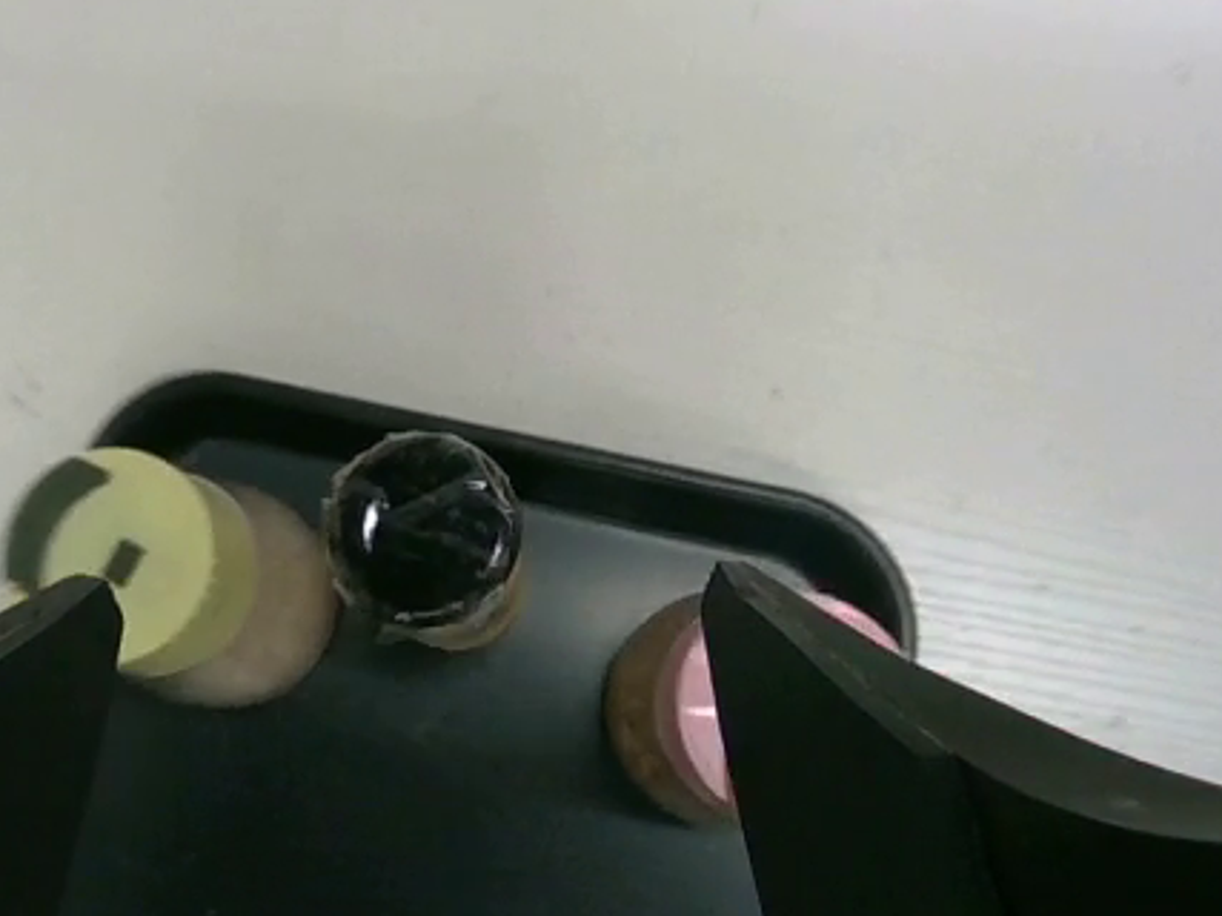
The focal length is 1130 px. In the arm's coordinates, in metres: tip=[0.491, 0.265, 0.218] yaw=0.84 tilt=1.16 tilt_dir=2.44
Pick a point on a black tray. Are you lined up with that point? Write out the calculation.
Black tray: at (387, 897)
Spot straight below the gripper: (486, 697)
Gap right in the picture ≈ -0.030 m
Gap up in the picture ≈ -0.055 m
Picture right, in the arm's axes = (cos(yaw), sin(yaw)) = (cos(0.84), sin(0.84)) = (0.667, 0.745)
Picture up, in the arm's axes = (-sin(yaw), cos(yaw)) = (-0.745, 0.667)
Move = gap right × picture right + gap up × picture up = -0.030 × (0.667, 0.745) + (-0.055) × (-0.745, 0.667) = (0.021, -0.059) m
Goal = tip + move = (0.491, 0.265) + (0.021, -0.059) = (0.512, 0.206) m
Length of the move = √(0.021² + (-0.059)²) = 0.063 m
Lined up (within 0.02 m)? 0.063 ≥ 0.02, so no
